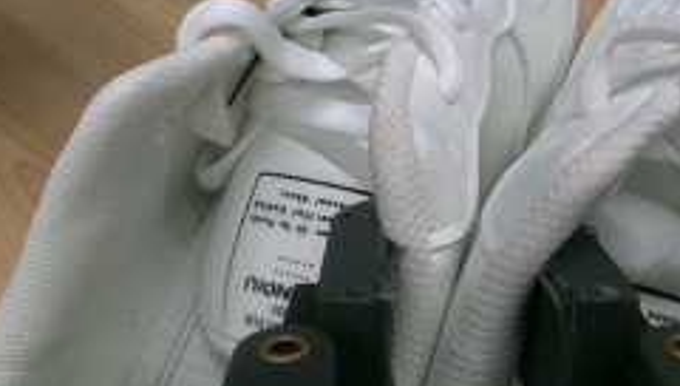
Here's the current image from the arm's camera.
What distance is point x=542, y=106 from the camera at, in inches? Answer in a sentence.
Point x=542, y=106 sits about 6.7 inches away.
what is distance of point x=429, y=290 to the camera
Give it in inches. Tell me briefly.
Approximately 3.8 inches.
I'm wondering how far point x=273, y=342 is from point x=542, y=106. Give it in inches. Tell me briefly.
approx 4.8 inches
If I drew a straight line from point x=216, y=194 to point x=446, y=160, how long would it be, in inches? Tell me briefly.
About 2.5 inches apart.
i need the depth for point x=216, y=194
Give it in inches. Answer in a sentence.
The camera is 6.1 inches from point x=216, y=194.
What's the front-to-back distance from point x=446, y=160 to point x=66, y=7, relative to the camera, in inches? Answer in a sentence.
It's 7.3 inches farther away.
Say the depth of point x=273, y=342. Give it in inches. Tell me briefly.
Estimated at 3.0 inches.
